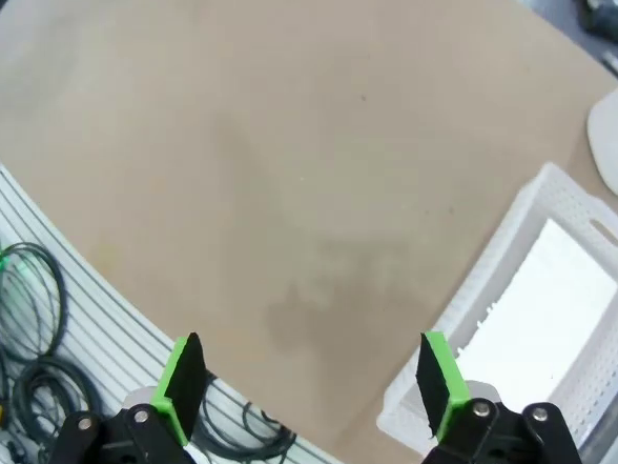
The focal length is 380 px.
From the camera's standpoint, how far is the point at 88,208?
0.428 meters

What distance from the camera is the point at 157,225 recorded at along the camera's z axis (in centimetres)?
41.5

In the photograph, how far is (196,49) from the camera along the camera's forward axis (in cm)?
42.6

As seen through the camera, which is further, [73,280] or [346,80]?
[73,280]

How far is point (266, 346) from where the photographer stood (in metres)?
0.393

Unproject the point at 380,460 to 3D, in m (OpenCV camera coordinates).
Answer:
(0.079, 0.255, 0.368)

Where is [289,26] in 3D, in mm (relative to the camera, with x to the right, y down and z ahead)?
(-24, -247, 415)

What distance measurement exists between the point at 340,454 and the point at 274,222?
0.266m

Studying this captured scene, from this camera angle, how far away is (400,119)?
15.49 inches

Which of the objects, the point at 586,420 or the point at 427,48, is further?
the point at 427,48

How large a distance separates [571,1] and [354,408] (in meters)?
1.928

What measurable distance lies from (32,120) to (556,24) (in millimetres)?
1846

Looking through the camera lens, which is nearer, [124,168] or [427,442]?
[427,442]

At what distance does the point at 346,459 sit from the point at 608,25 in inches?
75.93

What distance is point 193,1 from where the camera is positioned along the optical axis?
0.433 m

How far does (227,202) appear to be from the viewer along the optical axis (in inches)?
16.05

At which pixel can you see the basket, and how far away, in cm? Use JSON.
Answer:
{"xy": [475, 291], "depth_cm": 30.9}

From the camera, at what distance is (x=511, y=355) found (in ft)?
1.179

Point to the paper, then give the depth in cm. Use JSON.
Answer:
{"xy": [558, 309], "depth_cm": 35.6}
